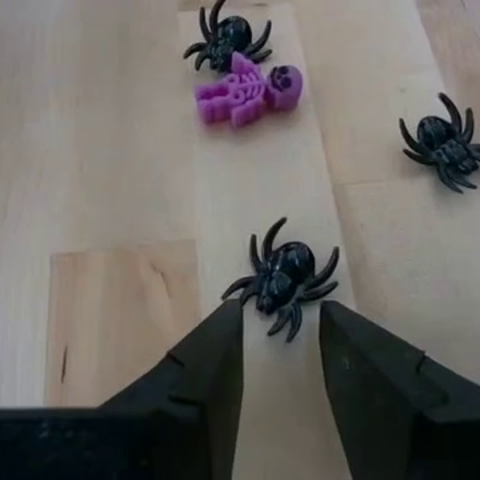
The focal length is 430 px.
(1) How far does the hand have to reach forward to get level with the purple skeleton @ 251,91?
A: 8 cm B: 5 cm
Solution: B
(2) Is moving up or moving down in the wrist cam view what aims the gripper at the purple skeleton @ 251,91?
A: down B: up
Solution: B
